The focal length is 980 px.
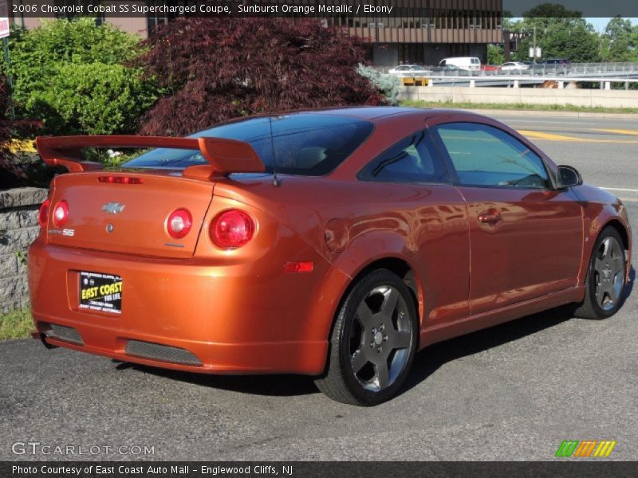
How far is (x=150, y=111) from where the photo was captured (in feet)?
36.2

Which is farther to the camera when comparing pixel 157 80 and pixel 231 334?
pixel 157 80

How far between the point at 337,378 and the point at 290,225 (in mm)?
830

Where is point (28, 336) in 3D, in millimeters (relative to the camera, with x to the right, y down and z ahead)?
(-1949, 655, 6551)

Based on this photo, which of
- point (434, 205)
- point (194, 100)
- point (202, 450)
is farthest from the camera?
point (194, 100)

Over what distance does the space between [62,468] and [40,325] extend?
1157 millimetres

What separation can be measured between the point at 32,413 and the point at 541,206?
332 cm

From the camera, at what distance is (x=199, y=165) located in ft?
15.6

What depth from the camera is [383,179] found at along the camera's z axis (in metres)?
5.26

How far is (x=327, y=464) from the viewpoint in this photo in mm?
4230

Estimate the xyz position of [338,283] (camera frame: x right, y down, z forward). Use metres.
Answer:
(0.10, 0.22, 4.76)

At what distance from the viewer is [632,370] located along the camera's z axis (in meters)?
5.70

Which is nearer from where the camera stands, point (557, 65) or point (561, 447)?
point (561, 447)

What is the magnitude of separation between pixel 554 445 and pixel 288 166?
1939 millimetres

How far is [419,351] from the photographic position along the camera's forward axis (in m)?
5.86

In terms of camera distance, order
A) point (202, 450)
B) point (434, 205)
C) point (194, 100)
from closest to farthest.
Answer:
point (202, 450) → point (434, 205) → point (194, 100)

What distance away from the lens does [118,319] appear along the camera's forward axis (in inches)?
186

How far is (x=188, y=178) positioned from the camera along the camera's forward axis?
15.4 feet

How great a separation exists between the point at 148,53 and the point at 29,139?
2833 millimetres

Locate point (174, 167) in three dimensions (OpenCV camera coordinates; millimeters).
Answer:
(-764, -377, 5160)

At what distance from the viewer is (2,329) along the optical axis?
6.70 metres

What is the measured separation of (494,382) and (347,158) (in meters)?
1.51

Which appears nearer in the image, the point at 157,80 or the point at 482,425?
the point at 482,425
